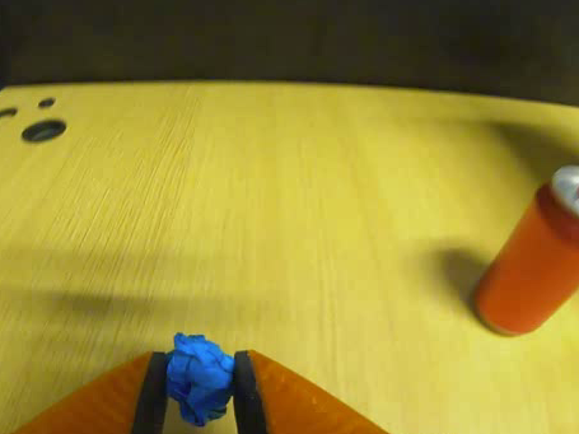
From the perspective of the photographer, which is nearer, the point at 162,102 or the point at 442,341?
the point at 442,341

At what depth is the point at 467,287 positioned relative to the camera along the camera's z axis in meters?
0.287

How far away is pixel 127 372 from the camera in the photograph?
12.1 centimetres

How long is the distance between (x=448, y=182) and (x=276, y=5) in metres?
0.265

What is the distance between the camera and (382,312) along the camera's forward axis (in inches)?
10.38

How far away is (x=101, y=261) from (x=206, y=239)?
79 millimetres

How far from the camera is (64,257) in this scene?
0.843 feet

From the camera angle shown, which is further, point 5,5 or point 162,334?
point 5,5

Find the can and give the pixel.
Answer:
[545, 251]

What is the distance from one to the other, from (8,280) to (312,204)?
0.245m

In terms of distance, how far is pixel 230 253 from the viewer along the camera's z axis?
0.286 meters

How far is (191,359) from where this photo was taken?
0.436 ft

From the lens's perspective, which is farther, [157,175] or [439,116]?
[439,116]

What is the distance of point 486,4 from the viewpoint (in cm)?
36.0

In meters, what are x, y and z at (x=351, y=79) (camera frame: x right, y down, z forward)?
(0.083, -0.186, 0.470)

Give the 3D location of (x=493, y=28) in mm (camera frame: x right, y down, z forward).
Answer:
(254, -233, 388)

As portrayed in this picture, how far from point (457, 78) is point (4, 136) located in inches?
21.94

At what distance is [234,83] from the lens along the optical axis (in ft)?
1.678
